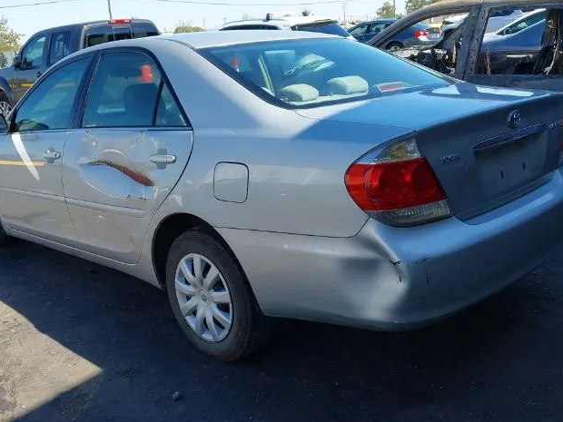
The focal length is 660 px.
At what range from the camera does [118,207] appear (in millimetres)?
3620

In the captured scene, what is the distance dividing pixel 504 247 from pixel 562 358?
0.75 metres

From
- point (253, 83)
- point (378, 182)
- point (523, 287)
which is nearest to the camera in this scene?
point (378, 182)

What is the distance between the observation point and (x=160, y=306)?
13.6 feet

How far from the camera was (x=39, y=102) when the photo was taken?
448 centimetres

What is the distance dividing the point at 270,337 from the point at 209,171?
2.91 feet

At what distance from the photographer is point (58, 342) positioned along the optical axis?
3.76 metres

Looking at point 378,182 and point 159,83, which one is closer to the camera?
point 378,182

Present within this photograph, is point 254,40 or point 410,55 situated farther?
point 410,55

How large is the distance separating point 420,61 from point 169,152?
390 centimetres

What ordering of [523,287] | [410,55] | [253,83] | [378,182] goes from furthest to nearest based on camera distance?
1. [410,55]
2. [523,287]
3. [253,83]
4. [378,182]

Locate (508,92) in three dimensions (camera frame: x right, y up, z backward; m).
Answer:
(1.14, 0.60, -3.36)

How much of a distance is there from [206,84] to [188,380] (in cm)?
147

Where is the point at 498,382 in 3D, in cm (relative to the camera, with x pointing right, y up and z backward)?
(99, -78, -304)

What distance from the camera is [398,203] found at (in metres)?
2.60

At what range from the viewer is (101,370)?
3.40 metres

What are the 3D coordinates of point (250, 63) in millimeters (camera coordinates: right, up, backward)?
(-167, 786, -3491)

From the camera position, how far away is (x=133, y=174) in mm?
3503

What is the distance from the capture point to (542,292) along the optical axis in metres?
3.91

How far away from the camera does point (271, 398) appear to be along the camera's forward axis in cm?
304

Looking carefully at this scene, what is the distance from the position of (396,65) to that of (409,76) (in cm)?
19

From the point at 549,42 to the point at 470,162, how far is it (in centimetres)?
367

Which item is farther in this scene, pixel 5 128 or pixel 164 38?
pixel 5 128
